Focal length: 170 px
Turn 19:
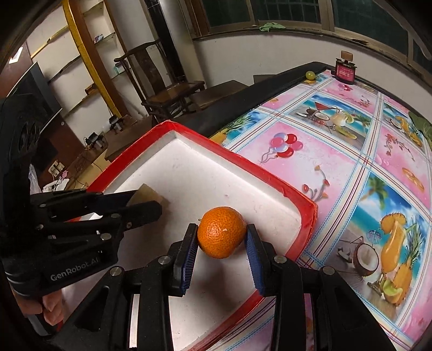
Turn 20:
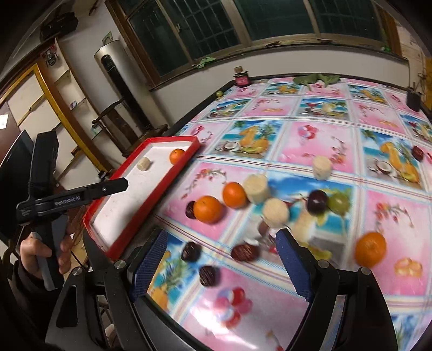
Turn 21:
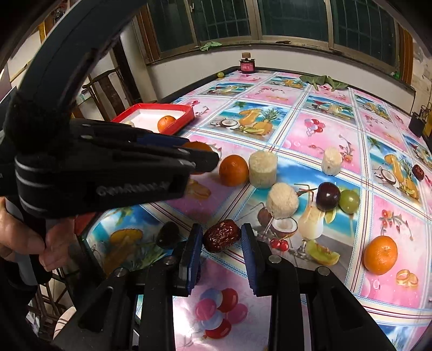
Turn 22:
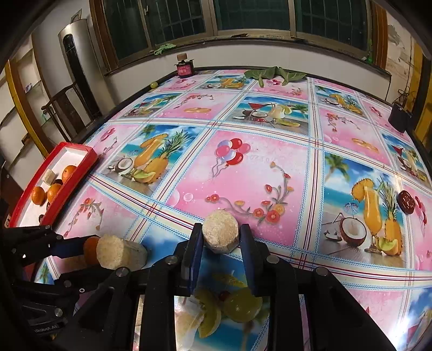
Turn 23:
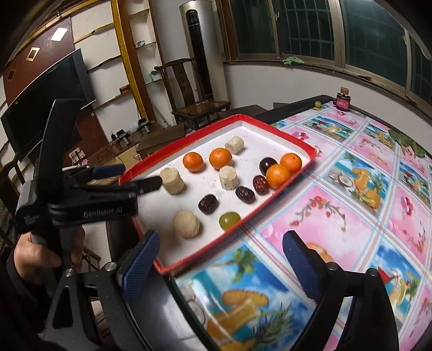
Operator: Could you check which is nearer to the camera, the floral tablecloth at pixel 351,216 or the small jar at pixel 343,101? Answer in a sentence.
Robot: It looks like the floral tablecloth is nearer.
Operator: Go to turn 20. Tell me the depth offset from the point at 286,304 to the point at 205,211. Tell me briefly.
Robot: Estimated 0.085 m.
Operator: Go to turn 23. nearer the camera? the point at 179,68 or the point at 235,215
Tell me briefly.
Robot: The point at 235,215, I think.
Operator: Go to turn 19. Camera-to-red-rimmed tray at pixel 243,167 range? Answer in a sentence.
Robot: I'd say 0.149 m.
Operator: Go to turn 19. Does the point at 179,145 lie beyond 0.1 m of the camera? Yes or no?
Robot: yes
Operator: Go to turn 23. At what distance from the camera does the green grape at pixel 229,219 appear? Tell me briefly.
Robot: 0.190 m or so.
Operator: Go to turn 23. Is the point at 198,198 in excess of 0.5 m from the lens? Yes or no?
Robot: no
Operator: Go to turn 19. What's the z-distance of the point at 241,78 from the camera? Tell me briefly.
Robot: Close to 1.404 m.
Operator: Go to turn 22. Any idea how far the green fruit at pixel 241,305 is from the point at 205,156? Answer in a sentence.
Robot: It's about 0.160 m.
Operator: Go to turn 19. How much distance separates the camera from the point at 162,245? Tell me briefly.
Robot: 0.137 m from the camera.
